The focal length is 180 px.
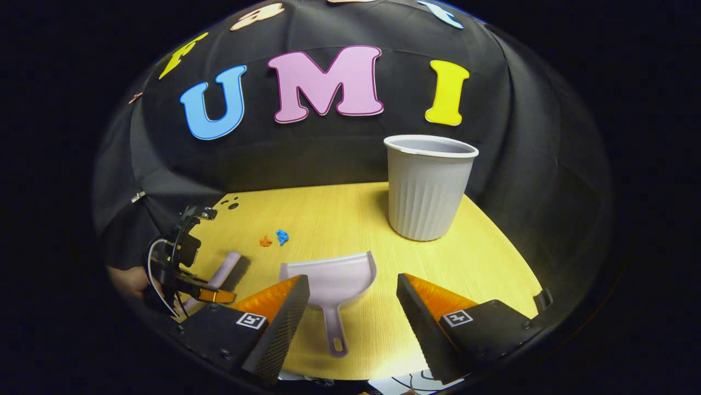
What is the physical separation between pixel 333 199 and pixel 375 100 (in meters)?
0.421

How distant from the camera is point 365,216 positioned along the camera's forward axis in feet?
1.731

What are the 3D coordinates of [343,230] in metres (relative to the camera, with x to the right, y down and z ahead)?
(-0.022, 0.090, 0.478)

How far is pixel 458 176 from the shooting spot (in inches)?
11.57

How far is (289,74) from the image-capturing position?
0.404m

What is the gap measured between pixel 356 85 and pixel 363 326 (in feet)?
2.326

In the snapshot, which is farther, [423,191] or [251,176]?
[251,176]

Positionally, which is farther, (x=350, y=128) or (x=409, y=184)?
(x=350, y=128)

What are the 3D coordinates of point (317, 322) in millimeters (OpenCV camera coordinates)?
(-62, 245, 240)

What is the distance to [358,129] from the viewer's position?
1.848 ft

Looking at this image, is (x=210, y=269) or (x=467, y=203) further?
(x=467, y=203)

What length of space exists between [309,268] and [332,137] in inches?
18.95

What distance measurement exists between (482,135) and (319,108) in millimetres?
664

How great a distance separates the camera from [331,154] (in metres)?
0.625

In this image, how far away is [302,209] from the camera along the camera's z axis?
0.581m

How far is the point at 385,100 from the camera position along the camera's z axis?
19.21 inches

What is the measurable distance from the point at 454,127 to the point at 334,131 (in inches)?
18.16

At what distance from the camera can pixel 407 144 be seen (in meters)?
0.460

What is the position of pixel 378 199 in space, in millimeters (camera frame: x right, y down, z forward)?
(93, -8, 610)

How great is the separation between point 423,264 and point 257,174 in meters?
0.700

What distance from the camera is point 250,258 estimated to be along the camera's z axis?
38.1 cm
